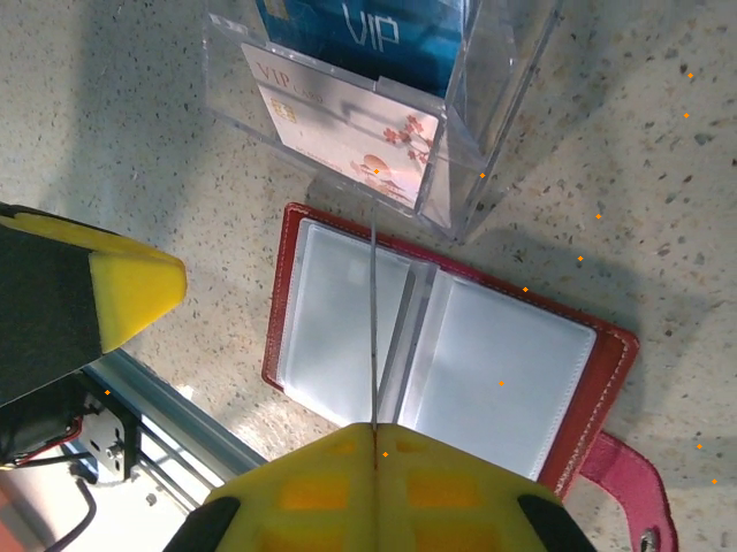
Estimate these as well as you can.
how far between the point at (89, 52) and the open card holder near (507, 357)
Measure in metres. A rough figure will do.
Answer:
roughly 0.32 m
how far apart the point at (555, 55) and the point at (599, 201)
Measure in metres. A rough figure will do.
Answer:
roughly 0.05 m
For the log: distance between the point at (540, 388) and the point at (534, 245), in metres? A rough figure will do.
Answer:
roughly 0.05 m
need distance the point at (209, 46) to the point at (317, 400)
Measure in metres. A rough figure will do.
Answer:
roughly 0.19 m
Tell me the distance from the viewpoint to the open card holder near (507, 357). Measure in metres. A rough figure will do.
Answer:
roughly 0.17 m
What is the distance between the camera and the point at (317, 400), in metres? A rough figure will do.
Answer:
roughly 0.23 m
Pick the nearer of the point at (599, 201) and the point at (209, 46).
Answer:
the point at (599, 201)
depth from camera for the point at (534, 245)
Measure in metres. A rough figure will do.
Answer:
roughly 0.16 m
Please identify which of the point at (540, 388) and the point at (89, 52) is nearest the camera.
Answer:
the point at (540, 388)
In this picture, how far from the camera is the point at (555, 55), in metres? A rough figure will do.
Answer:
roughly 0.15 m
